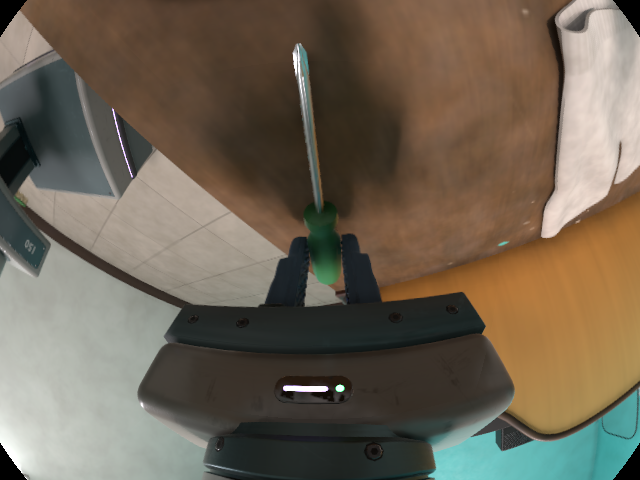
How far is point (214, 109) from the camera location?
10.2 centimetres

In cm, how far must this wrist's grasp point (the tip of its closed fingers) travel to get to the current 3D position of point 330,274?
2.1

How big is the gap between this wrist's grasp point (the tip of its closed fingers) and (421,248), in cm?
12.3

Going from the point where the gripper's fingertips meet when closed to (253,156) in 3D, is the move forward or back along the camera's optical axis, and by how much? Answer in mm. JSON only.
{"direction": "back", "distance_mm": 31}

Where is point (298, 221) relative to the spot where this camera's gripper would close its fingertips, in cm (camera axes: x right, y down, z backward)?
(-2.1, -2.1, -2.4)

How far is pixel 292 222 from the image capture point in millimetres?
189

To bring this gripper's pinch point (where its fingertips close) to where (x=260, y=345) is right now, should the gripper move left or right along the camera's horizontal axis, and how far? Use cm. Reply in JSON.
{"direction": "left", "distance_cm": 2.1}

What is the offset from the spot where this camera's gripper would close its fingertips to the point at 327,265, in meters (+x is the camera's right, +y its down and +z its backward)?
(0.002, 0.012, 0.007)

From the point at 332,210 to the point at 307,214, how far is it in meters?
0.014

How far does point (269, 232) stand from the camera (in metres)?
0.200

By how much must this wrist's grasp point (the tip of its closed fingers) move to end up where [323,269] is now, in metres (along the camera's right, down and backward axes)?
(-0.001, 0.016, 0.002)

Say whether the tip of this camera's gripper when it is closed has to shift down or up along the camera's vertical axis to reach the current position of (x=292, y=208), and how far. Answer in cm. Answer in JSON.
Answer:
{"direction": "up", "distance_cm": 3.0}

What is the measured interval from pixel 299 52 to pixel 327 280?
154 mm

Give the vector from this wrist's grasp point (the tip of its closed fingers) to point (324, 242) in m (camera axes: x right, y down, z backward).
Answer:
(-0.001, -0.004, 0.026)

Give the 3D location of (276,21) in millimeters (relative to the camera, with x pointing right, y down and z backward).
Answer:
(-19, -97, -67)

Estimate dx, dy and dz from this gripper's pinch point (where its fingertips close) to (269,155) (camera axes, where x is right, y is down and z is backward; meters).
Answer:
(-0.035, -0.058, 0.031)

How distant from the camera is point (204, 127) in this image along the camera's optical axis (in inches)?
4.37

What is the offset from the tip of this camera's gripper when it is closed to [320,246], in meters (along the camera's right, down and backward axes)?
(-0.003, -0.001, 0.024)

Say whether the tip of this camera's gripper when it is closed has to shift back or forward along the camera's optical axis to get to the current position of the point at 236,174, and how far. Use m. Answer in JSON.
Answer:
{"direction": "back", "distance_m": 0.020}
